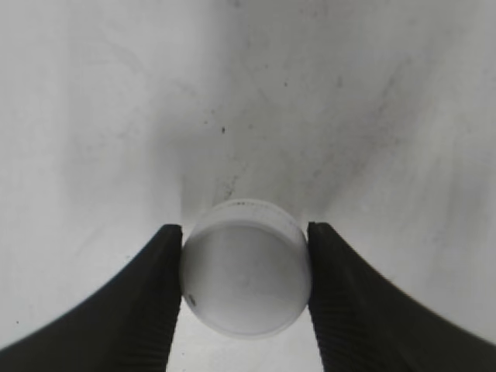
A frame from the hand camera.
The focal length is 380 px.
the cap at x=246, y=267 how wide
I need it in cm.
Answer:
4
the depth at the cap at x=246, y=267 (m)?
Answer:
0.11
